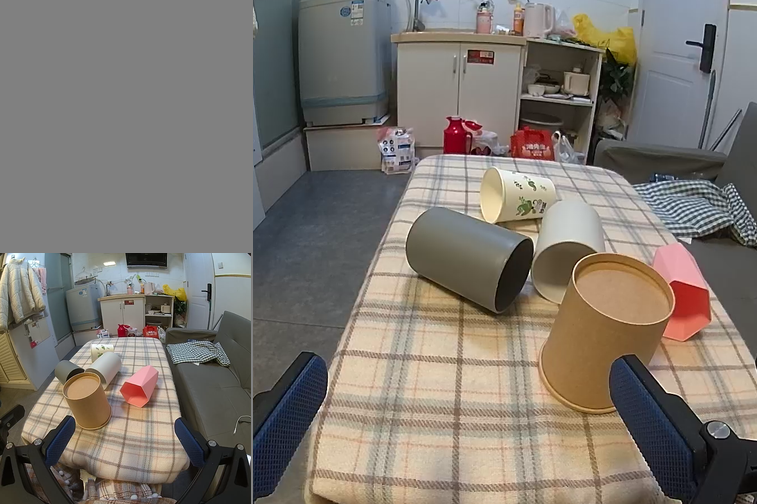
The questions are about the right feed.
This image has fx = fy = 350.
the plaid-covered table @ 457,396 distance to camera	22.9 cm
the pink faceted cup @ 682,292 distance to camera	27.9 cm
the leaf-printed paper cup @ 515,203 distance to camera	41.2 cm
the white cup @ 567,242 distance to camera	29.3 cm
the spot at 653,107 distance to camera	181.5 cm
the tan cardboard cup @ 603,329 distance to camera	19.6 cm
